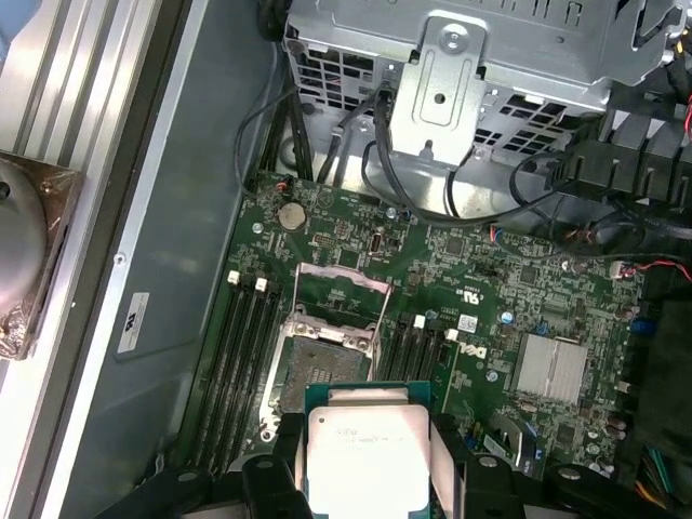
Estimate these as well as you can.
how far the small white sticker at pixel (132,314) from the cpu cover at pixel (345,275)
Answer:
Around 6.1 inches.
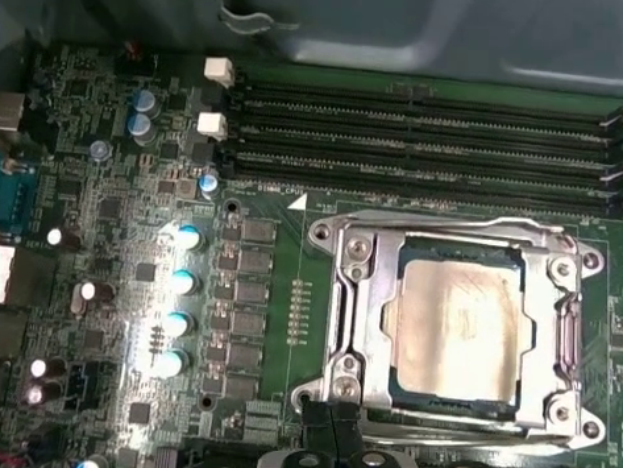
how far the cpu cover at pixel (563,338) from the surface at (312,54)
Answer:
Around 5.2 inches.
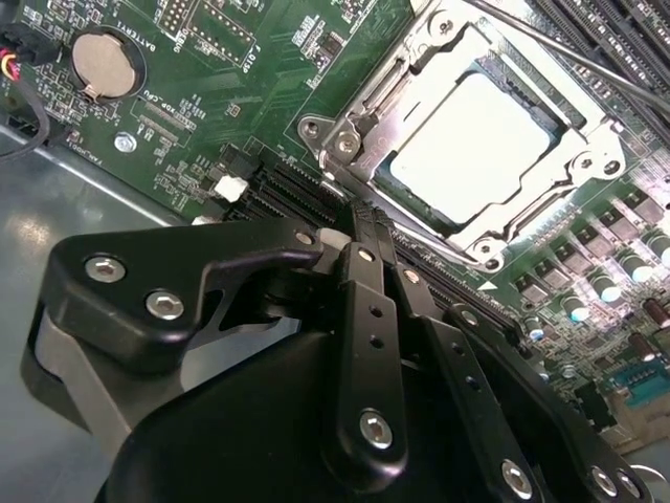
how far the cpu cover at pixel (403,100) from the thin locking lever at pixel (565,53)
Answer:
Around 2.0 inches.
